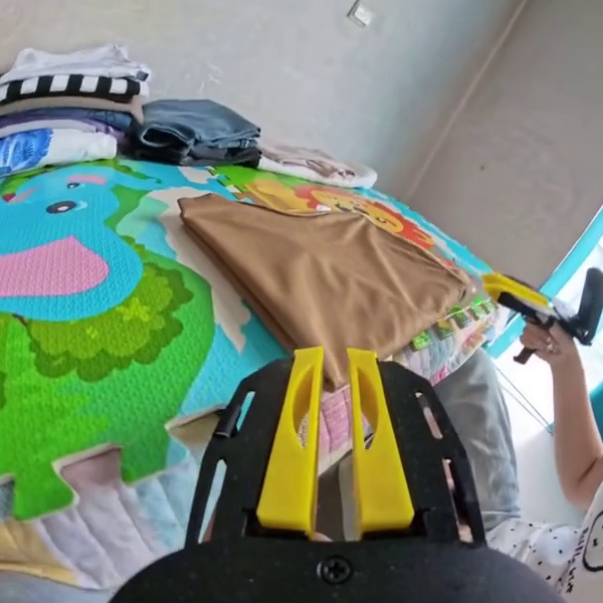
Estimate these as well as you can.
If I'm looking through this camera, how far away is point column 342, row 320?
Depth: 32 cm.
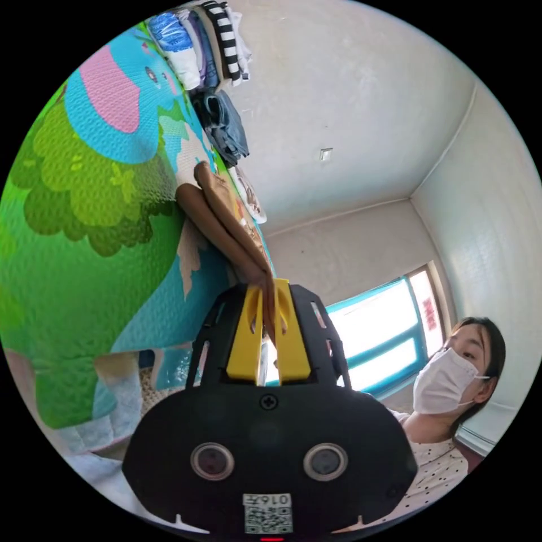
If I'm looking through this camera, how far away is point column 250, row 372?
Depth: 6 cm.
